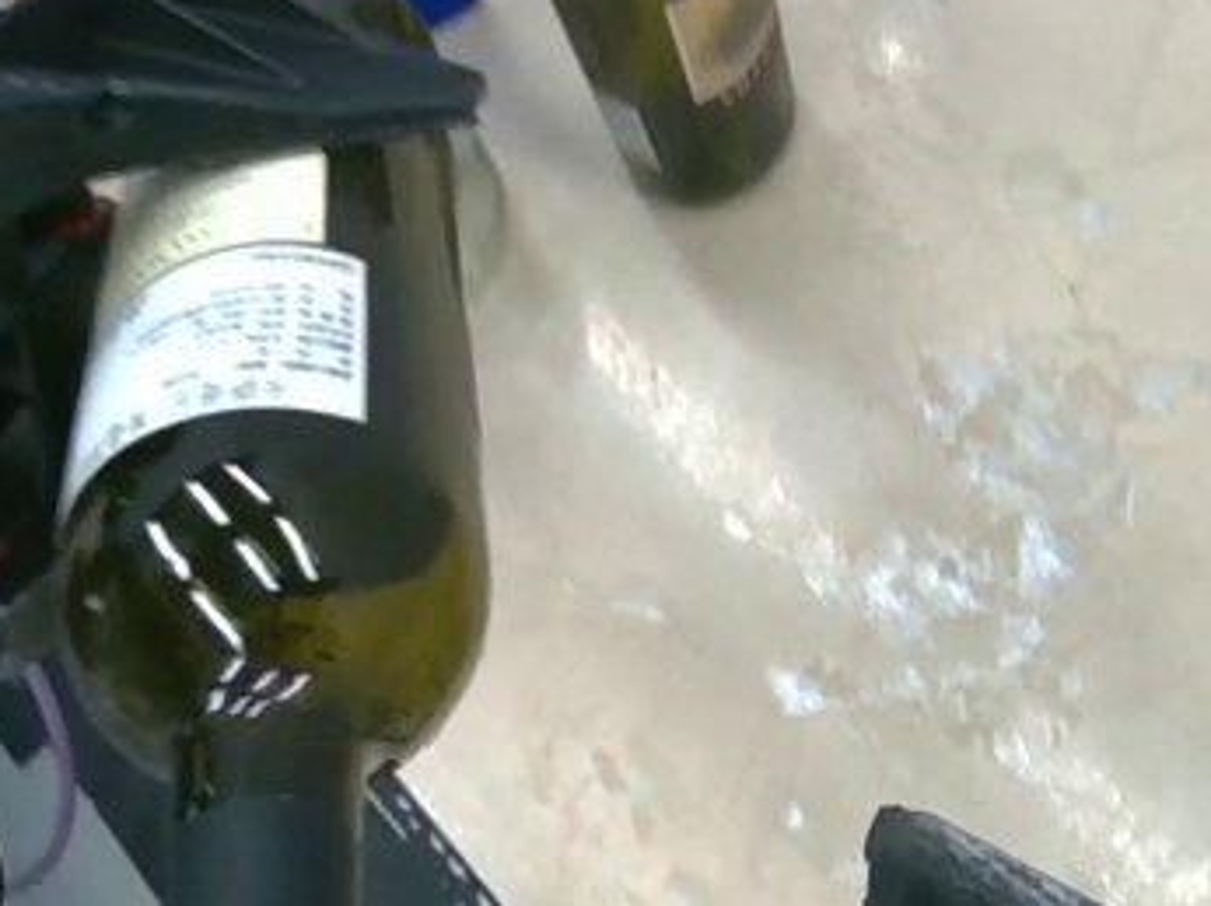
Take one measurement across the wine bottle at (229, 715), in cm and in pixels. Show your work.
True size ≈ 5.6 cm
Edge pixels: (102, 724), (452, 702)
Size in pixels = sqrt((452 - 102)^2 + (724 - 702)^2) = 351 px
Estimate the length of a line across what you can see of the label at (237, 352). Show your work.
True size ≈ 5.1 cm
Edge pixels: (79, 404), (365, 311)
Size in pixels = sqrt((365 - 79)^2 + (404 - 311)^2) = 301 px
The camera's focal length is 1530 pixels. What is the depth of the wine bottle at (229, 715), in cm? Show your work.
Depth = focal length * true size / size in pixels = 1530 * 5.6 / 351 = 24.4 cm
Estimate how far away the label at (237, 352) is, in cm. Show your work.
Depth = focal length * true size / size in pixels = 1530 * 5.1 / 301 = 25.9 cm
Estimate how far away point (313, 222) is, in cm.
27.6
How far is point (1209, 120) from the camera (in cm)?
57.2
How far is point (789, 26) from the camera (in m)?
0.635
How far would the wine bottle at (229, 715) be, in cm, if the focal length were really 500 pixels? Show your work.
Depth = focal length * true size / size in pixels = 500 * 5.6 / 351 = 8.0 cm
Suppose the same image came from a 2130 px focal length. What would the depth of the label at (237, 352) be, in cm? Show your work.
Depth = focal length * true size / size in pixels = 2130 * 5.1 / 301 = 36.1 cm
